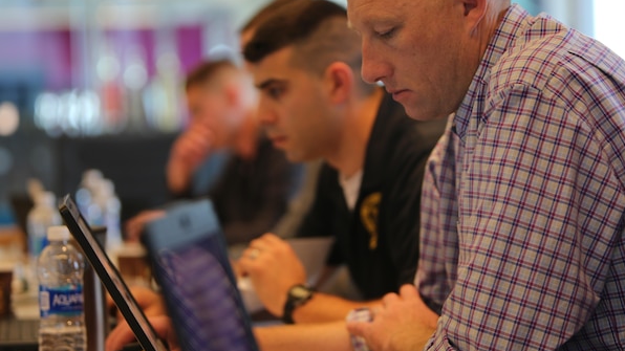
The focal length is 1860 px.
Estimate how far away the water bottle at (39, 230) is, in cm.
359.6
